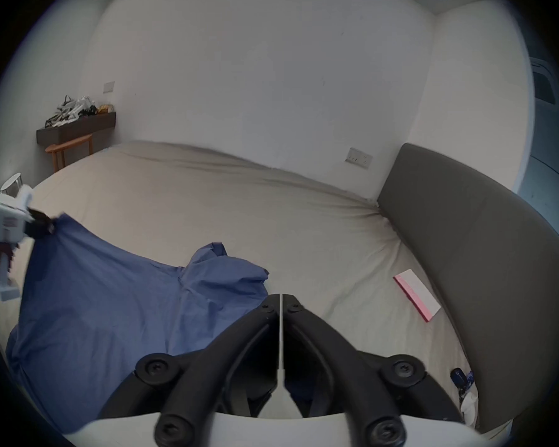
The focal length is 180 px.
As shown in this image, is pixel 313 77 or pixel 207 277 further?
pixel 313 77

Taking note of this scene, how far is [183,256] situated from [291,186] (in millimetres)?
684

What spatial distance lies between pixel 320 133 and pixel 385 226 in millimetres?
681

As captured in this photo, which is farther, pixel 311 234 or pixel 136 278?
pixel 311 234

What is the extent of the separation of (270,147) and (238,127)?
0.815 feet

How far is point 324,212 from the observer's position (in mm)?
797

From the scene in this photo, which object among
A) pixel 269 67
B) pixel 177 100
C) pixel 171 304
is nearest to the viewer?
pixel 171 304

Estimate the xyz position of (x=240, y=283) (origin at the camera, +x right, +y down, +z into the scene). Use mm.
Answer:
(-78, 120, 334)

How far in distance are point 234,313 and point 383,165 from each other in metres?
1.247

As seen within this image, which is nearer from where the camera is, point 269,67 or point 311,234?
point 311,234

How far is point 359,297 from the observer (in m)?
0.426

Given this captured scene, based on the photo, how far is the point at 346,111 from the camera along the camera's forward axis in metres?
0.903

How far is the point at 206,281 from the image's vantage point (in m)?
0.312

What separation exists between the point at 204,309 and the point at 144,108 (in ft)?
4.902

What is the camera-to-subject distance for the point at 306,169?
3.711ft

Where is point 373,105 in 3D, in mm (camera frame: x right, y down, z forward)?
(590, -746, 853)

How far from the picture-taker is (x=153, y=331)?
0.739ft

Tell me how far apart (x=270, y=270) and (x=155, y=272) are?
275mm

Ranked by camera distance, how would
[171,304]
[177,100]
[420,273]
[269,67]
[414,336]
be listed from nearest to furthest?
1. [171,304]
2. [414,336]
3. [420,273]
4. [269,67]
5. [177,100]

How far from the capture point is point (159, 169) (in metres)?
0.719

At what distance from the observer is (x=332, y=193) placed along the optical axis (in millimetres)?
1034

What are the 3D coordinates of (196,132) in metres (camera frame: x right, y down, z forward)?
(-0.569, -0.618, 1.025)

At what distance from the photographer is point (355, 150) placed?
103.0cm
